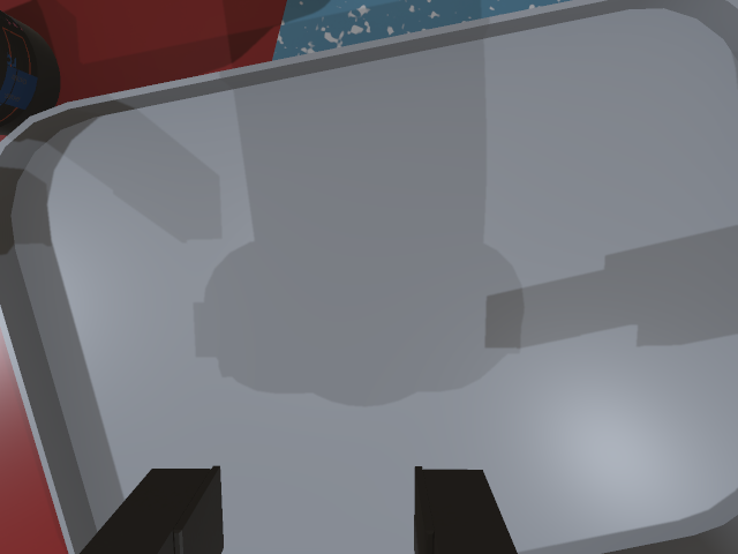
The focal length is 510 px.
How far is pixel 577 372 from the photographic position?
0.221m

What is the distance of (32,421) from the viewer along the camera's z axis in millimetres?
201

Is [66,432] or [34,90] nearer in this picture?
[34,90]

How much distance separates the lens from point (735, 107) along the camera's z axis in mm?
208

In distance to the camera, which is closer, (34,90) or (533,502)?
(34,90)

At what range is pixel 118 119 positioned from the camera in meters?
0.203

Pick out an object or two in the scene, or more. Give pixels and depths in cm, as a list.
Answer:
- tray (397, 284): 21.4 cm

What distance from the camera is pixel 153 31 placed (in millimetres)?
203

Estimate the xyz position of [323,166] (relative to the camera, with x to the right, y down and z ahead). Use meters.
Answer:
(-0.019, -0.045, 0.208)

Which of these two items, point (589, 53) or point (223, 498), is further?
point (223, 498)

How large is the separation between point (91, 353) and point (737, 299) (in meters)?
0.276

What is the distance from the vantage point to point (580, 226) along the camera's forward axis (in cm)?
21.3

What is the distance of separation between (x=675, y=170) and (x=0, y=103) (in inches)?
10.17

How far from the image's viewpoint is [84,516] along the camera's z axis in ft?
0.719

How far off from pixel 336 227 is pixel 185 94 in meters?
0.078

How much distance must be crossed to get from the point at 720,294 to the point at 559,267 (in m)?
0.071

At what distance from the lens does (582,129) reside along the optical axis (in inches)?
8.19

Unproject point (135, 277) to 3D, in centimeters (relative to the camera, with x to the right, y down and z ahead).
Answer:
(-9.7, 0.0, 21.2)
